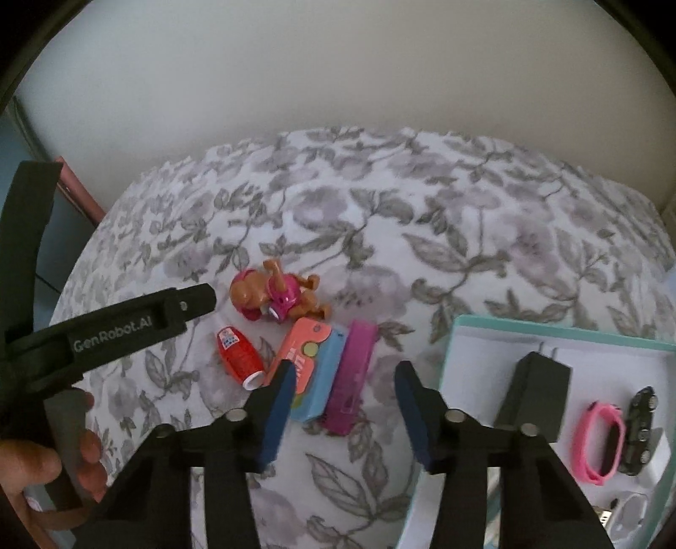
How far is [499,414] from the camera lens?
0.445ft

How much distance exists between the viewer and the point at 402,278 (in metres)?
0.203

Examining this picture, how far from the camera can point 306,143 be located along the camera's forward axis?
1.114ft

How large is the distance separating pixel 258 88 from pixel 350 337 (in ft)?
1.499

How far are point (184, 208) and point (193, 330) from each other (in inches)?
9.22

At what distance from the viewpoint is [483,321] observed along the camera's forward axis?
0.146 meters

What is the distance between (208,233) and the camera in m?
0.288

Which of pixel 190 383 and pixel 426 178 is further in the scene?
pixel 426 178

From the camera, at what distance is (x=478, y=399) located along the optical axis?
14.7 centimetres

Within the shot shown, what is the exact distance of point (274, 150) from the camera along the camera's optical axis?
35.0 cm

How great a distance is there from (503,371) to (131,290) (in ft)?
1.413

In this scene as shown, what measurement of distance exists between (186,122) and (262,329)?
22.01 inches

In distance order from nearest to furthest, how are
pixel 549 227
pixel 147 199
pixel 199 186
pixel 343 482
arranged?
pixel 343 482 → pixel 549 227 → pixel 199 186 → pixel 147 199

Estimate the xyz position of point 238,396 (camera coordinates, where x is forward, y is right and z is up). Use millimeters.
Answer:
(184, -83, -78)

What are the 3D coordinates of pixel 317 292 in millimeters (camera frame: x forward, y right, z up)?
(213, -21, 4)

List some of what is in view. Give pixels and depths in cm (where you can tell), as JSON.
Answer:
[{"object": "teal-rimmed white tray", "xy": [549, 334], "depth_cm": 13.5}, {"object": "pink wristband", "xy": [604, 439]}, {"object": "black toy car", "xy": [640, 427]}, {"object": "black charger", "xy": [535, 393], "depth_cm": 11.6}, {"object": "purple bar", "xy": [351, 376], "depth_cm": 16.8}]

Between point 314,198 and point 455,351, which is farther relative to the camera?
point 314,198

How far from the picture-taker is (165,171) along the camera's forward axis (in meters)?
0.465
